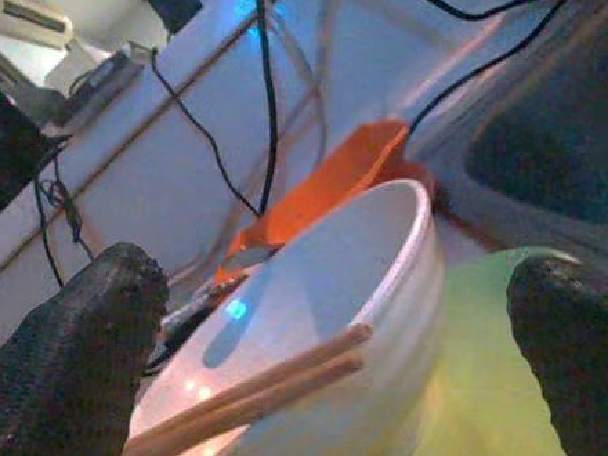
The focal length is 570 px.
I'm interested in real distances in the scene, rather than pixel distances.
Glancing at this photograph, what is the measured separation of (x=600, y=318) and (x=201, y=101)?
51.2 centimetres

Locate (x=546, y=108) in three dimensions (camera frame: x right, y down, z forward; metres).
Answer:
(0.205, -0.101, 0.477)

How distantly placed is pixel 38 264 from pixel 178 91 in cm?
24.1

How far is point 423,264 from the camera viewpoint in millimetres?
162

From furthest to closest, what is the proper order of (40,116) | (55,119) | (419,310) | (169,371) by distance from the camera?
1. (40,116)
2. (55,119)
3. (169,371)
4. (419,310)

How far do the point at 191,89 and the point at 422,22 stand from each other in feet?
0.77

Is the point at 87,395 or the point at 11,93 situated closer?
the point at 87,395

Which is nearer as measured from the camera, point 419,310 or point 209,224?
point 419,310

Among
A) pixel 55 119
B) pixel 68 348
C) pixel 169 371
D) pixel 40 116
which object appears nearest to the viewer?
pixel 68 348

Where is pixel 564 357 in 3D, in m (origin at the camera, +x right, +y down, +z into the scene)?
(0.040, 0.020, 0.085)

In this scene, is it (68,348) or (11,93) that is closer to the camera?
(68,348)

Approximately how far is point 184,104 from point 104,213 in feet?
0.47

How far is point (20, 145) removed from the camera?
605 mm

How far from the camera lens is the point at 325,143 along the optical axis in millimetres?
574

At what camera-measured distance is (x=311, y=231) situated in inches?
10.91

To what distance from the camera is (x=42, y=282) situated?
0.59 meters

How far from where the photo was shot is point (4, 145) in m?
0.61

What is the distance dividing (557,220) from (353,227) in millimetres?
98

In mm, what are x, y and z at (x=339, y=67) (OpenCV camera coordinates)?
(34, -160, 557)

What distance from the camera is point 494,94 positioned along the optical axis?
49.9 centimetres

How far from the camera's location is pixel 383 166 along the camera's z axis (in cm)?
34.8

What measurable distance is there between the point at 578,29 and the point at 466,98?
0.11m

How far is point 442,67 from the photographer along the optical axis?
554 mm
